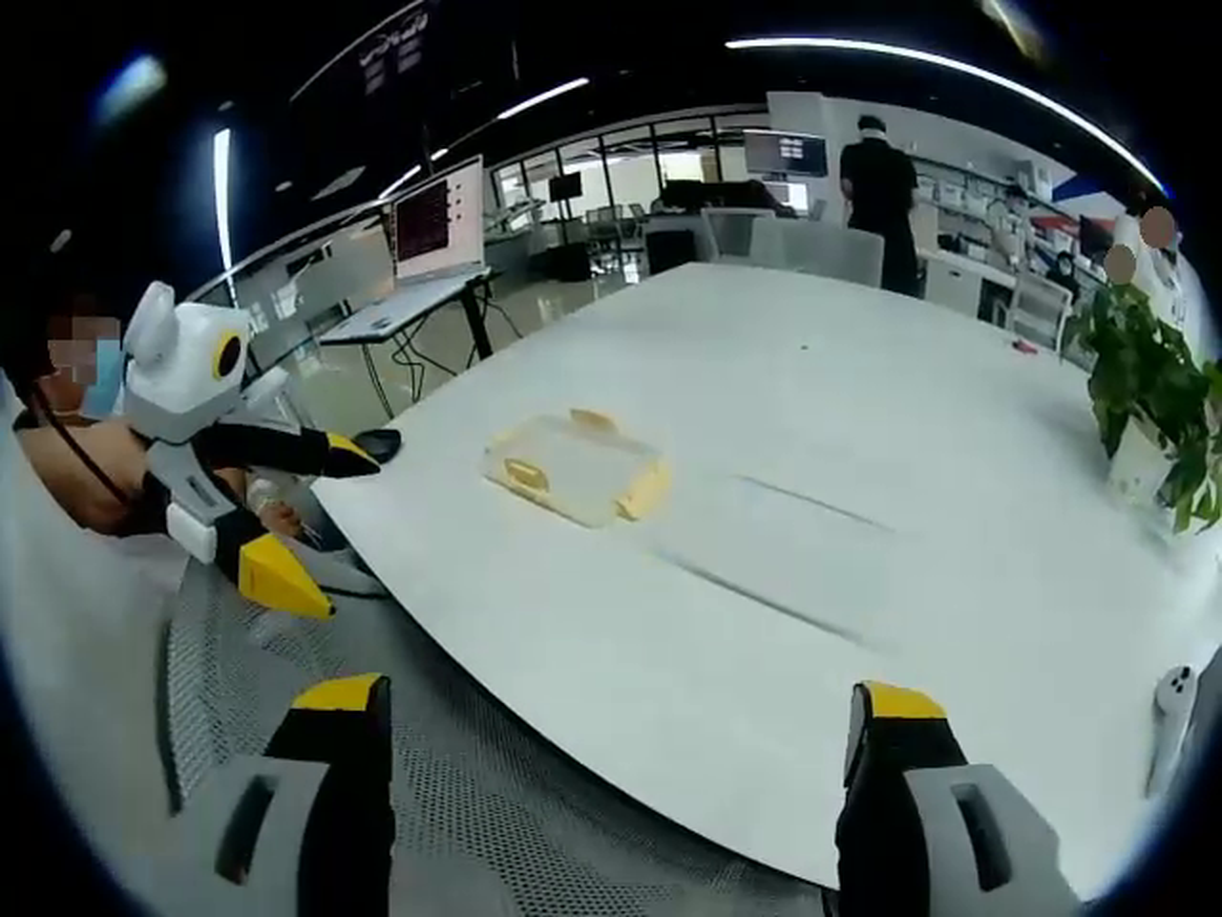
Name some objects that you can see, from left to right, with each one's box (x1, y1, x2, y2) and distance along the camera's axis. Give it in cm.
black computer mouse: [353, 428, 401, 464], 47.0 cm
computer monitor: [391, 157, 483, 279], 63.6 cm
computer monitor: [548, 172, 582, 203], 375.6 cm
white office chair: [701, 208, 777, 264], 174.0 cm
white office chair: [750, 220, 884, 287], 99.3 cm

